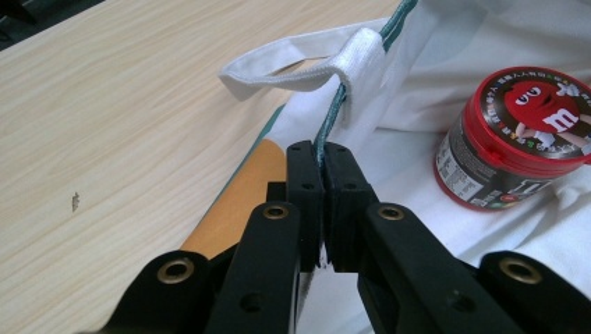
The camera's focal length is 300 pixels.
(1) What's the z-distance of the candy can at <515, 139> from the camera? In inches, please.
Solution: ~6.0 in
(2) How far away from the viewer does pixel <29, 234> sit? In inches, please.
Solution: ~8.9 in
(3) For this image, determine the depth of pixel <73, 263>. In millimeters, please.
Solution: ~215 mm
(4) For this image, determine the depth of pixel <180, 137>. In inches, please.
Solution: ~10.1 in
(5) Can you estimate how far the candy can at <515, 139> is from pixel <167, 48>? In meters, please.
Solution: ~0.303 m
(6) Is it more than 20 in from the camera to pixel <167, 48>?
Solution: No
